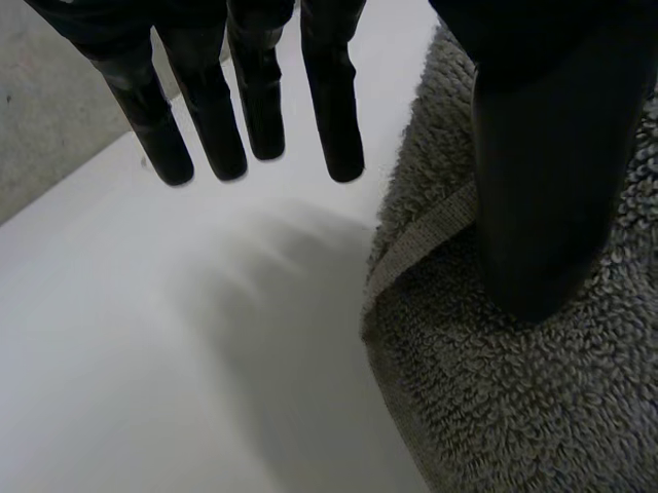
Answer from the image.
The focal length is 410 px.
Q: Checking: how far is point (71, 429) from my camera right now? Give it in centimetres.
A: approx. 25.5 centimetres
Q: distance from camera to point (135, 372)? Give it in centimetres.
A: approx. 27.1 centimetres
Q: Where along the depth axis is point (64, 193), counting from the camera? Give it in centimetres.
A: approx. 47.1 centimetres
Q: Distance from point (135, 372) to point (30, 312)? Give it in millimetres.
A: approx. 136 millimetres
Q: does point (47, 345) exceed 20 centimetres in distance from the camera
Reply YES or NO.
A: YES
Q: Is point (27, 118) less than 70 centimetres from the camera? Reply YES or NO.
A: YES
